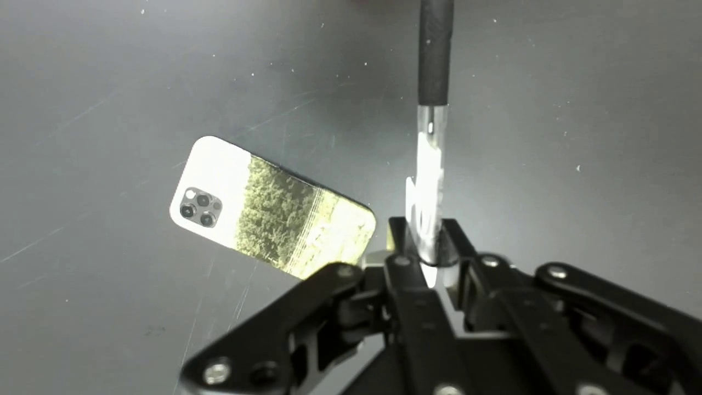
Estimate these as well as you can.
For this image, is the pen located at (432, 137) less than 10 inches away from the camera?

yes

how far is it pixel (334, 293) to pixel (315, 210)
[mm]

201 millimeters

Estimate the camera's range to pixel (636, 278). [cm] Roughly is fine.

33 centimeters

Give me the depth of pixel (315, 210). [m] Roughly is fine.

0.31 meters

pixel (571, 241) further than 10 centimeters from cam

yes

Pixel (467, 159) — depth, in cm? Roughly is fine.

31 centimeters

